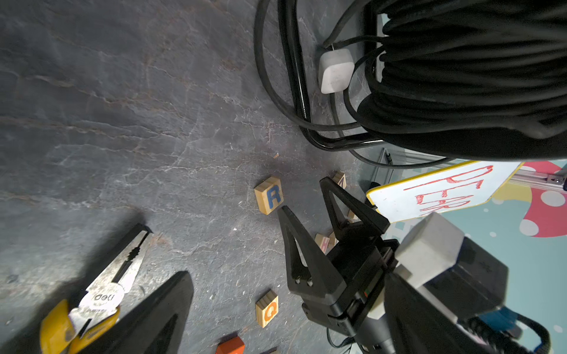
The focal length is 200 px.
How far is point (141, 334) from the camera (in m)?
0.065
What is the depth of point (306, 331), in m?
0.404
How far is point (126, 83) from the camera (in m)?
0.123
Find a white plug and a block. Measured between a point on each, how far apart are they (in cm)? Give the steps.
White plug: at (335, 62), depth ≈ 22.2 cm
Block: at (268, 193), depth ≈ 21.9 cm
Offset in the image plane ≈ 15.7 cm
Depth offset = 22.2 − 21.9 = 0.3 cm
Distance = √(offset in the image plane² + depth offset²) = √(15.7² + 0.3²) = 15.7 cm
